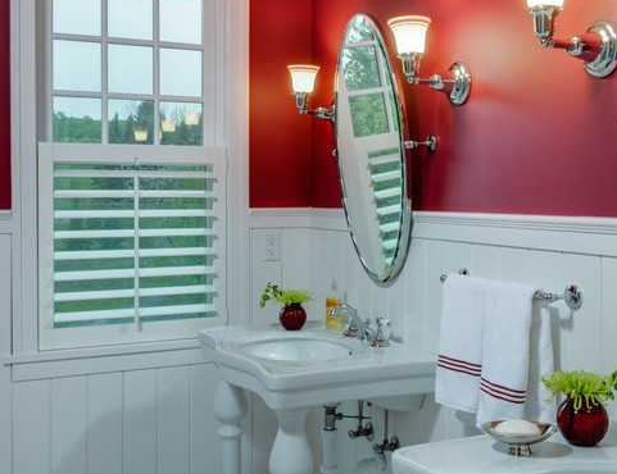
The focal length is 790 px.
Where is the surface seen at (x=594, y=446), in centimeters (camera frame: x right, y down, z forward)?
(54, 40, 147)

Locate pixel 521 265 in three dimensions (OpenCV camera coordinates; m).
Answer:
(0.52, 0.07, 1.92)

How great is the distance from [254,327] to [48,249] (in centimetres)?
78

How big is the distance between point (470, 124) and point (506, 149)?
0.59 feet

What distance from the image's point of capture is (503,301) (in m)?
1.85

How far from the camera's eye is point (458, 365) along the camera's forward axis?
1.96 meters

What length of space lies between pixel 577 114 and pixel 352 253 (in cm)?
118

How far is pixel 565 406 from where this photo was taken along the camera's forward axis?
1.49m

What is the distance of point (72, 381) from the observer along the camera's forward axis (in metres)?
2.80

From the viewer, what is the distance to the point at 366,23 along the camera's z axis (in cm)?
260

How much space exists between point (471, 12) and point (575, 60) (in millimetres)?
466

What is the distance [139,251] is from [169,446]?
736 millimetres

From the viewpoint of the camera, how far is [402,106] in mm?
2407

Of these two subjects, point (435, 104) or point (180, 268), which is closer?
point (435, 104)

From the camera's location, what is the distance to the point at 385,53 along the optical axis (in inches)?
97.3

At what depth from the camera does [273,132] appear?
3.11 metres

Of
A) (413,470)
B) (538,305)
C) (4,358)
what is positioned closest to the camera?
(413,470)

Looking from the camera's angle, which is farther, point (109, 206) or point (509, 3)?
point (109, 206)

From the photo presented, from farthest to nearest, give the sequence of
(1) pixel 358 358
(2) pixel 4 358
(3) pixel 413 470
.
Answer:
(2) pixel 4 358
(1) pixel 358 358
(3) pixel 413 470

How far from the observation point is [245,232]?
304 centimetres

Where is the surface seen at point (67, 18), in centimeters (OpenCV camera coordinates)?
(-86, -78, 286)

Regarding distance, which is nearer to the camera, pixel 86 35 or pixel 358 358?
pixel 358 358

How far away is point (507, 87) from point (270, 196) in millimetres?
1320
